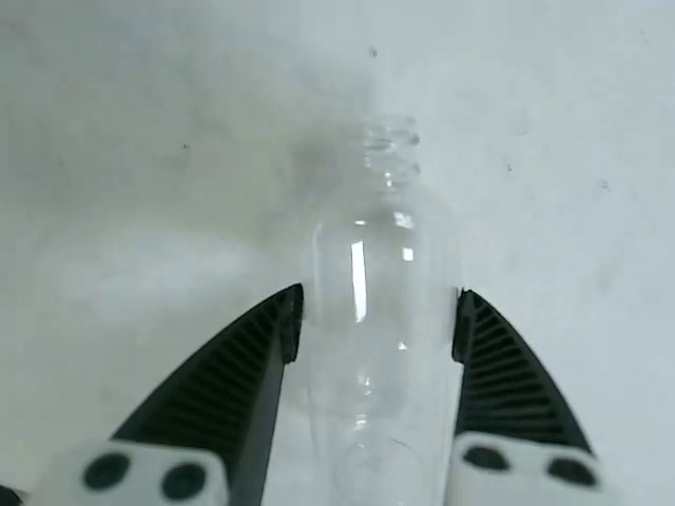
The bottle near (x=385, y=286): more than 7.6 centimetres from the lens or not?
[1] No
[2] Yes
[2] Yes
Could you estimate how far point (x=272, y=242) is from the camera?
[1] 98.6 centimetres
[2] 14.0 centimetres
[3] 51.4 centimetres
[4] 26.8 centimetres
[2] 14.0 centimetres
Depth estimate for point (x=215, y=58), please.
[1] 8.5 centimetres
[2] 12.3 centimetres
[2] 12.3 centimetres
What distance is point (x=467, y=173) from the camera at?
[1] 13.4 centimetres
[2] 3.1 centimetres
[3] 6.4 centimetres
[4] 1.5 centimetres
[1] 13.4 centimetres
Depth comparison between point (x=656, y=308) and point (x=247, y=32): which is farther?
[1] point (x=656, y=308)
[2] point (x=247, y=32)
[1] point (x=656, y=308)
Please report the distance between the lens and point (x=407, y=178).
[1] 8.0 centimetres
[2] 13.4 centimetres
[2] 13.4 centimetres
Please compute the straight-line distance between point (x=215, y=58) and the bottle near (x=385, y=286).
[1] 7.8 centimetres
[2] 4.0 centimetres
[1] 7.8 centimetres
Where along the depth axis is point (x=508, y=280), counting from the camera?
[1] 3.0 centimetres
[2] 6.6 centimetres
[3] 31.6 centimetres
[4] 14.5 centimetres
[4] 14.5 centimetres
